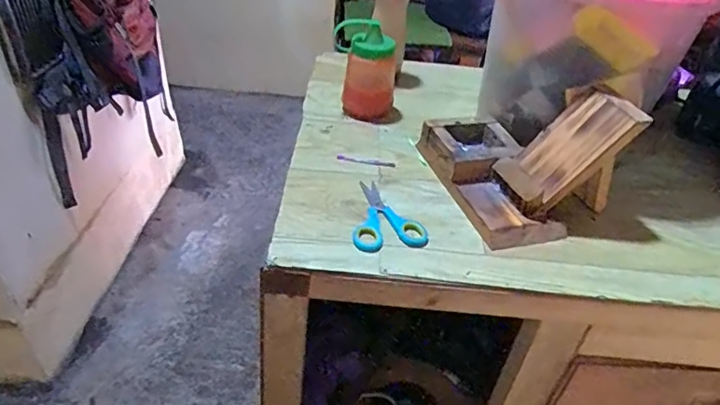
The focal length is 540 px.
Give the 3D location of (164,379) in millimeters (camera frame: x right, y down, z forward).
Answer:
(-575, 520, 1586)

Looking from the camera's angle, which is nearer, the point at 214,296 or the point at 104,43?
the point at 104,43

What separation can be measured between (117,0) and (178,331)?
98.8cm

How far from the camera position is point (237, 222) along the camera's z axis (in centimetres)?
213.7

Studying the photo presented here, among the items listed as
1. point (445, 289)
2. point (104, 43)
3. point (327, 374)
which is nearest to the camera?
point (445, 289)

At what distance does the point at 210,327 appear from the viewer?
1.717 meters

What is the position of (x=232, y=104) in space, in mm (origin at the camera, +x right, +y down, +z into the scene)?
(-639, -489, 2707)

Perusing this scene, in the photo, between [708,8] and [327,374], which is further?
[327,374]

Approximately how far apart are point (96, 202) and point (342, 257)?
5.067ft

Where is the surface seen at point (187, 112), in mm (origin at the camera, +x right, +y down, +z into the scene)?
(-790, -413, 2476)

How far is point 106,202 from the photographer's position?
6.147 feet

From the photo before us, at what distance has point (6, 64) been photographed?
1.354 metres

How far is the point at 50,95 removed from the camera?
132.9 cm

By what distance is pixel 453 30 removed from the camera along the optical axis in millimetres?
2652

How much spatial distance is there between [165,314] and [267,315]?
1.345m

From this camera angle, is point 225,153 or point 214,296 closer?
point 214,296

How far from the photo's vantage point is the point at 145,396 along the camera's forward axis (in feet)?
5.063

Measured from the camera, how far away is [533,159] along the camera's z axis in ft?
2.028

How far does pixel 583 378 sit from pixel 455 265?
0.691ft

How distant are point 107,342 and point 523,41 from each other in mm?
1513

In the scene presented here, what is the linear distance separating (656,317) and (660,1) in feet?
1.070

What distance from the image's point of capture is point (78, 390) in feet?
5.076

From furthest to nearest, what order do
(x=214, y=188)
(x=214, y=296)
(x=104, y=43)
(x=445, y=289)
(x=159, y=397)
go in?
(x=214, y=188) → (x=214, y=296) → (x=159, y=397) → (x=104, y=43) → (x=445, y=289)
